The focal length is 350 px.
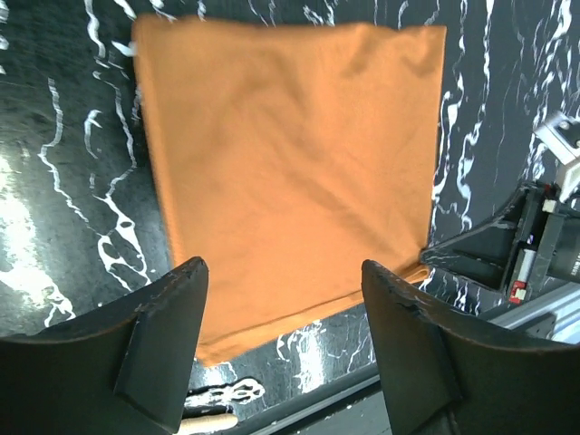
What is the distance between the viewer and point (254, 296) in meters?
0.286

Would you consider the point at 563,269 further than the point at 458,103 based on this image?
No

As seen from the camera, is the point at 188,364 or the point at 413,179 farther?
the point at 413,179

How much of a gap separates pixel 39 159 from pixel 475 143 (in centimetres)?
37.7

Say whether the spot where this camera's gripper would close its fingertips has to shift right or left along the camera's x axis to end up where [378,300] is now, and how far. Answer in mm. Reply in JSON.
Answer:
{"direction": "right", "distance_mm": 32}

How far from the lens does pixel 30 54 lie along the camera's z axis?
184 millimetres

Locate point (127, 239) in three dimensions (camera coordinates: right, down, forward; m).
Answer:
(-0.107, 0.012, 0.230)

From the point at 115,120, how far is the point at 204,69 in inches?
2.44

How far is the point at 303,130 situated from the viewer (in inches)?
10.59

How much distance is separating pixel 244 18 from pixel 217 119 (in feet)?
0.220

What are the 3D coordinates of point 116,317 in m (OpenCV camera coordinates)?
(-0.041, 0.022, 0.081)

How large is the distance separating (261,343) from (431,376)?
24.2cm

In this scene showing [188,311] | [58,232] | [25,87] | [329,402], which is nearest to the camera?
[188,311]

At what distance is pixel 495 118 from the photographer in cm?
37.0

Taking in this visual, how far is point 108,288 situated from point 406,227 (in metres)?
0.261

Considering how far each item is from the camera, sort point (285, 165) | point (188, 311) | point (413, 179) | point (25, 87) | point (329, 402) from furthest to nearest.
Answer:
point (329, 402)
point (413, 179)
point (285, 165)
point (25, 87)
point (188, 311)

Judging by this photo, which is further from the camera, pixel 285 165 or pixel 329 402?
pixel 329 402

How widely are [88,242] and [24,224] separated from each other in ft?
0.112

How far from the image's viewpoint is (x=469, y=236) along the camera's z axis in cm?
33.0

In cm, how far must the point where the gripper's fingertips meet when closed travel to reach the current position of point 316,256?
15.8

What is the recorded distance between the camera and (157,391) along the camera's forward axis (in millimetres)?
91

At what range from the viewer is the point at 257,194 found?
26.4 cm

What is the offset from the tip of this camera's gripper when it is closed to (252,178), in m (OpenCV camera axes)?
(-0.026, -0.050, 0.109)

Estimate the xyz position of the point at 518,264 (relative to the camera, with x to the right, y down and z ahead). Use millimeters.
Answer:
(191, 36, 294)

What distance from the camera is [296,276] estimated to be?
301mm

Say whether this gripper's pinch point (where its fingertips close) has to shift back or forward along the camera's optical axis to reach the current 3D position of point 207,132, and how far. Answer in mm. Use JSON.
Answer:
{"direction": "forward", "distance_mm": 82}

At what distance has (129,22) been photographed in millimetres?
200
